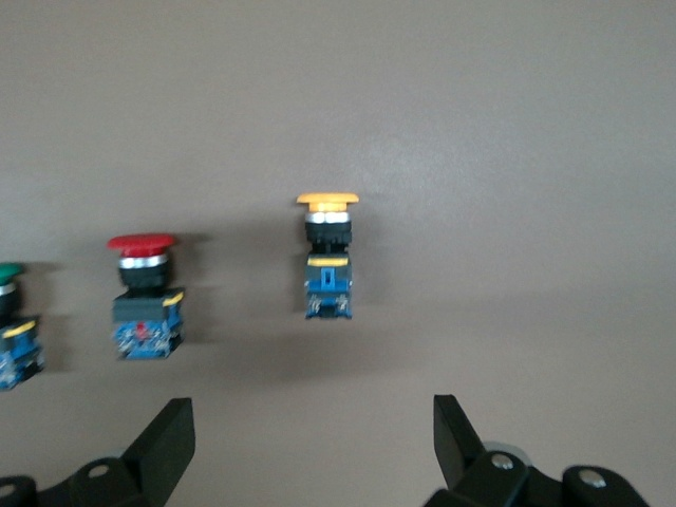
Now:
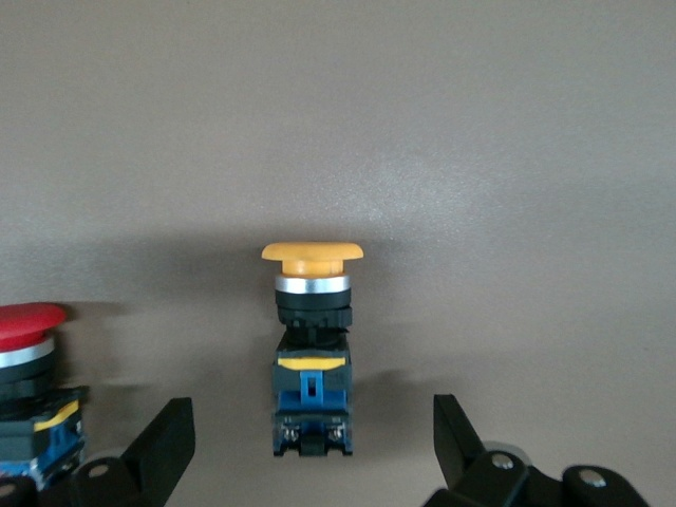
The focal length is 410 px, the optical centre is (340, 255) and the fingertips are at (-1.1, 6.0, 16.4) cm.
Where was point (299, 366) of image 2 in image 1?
[320, 264]
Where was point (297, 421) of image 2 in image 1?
[319, 298]
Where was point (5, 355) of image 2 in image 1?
[142, 260]
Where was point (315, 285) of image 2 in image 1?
[329, 217]
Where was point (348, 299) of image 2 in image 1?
[349, 227]
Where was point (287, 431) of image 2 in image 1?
[313, 305]
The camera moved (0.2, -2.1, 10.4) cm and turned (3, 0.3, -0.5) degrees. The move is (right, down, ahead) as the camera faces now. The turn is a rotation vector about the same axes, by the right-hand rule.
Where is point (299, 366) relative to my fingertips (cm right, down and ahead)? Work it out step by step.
Match in image 1: (320, 264)
Lens distortion: small
Corrected for the turn = (320, 264) rotated by (-3, -0.3, 0.5) degrees = (318, 285)
Parallax in y = 285 - 366 = -81 px
Pixels from centre = 285 - 255 = 30 px
Depth = (focal length * move down - pixels from centre * move ahead) / parallax = (410 * (-2.1) - 30 * 10.4) / (-81) = (-861 - 312) / (-81) = -1173 / (-81) = 14.5 cm
Right of the camera = (x - centre x) * depth / focal length = (299 - 340) * 14.5 / 410 = -1.4 cm
Down from the camera = (y - centre y) * depth / focal length = (366 - 255) * 14.5 / 410 = 3.9 cm
From the fingertips = (right, down, depth) - fingertips = (-1.4, 3.9, 14.5) - (-1.1, 6.0, 16.4) = (-0.3, -2.1, -1.9) cm
Between the fingers? no
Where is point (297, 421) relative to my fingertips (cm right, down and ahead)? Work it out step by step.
Match in image 1: (319, 298)
Lens distortion: small
Corrected for the turn = (319, 298) rotated by (-3, -0.3, 0.5) degrees = (316, 320)
Parallax in y = 320 - 421 = -101 px
Pixels from centre = 320 - 255 = 65 px
Depth = (focal length * move down - pixels from centre * move ahead) / parallax = (410 * (-2.1) - 65 * 10.4) / (-101) = (-861 - 676) / (-101) = -1537 / (-101) = 15.2 cm
Right of the camera = (x - centre x) * depth / focal length = (297 - 340) * 15.2 / 410 = -1.6 cm
Down from the camera = (y - centre y) * depth / focal length = (421 - 255) * 15.2 / 410 = 6.2 cm
From the fingertips = (right, down, depth) - fingertips = (-1.6, 6.2, 15.2) - (-1.1, 6.0, 16.4) = (-0.5, 0.2, -1.2) cm
Between the fingers? yes
